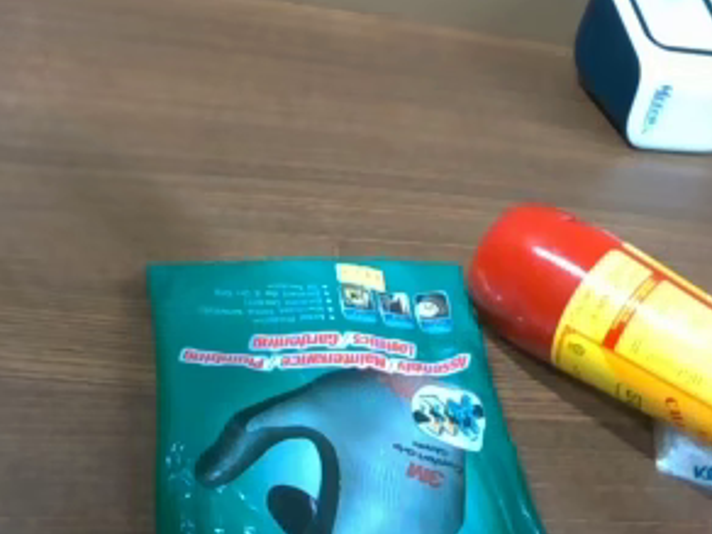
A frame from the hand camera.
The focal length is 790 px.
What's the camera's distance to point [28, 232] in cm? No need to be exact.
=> 35 cm
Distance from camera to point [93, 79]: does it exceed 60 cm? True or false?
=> false
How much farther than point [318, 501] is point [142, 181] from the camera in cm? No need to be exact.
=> 14 cm
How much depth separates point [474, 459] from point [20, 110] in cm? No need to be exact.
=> 13 cm
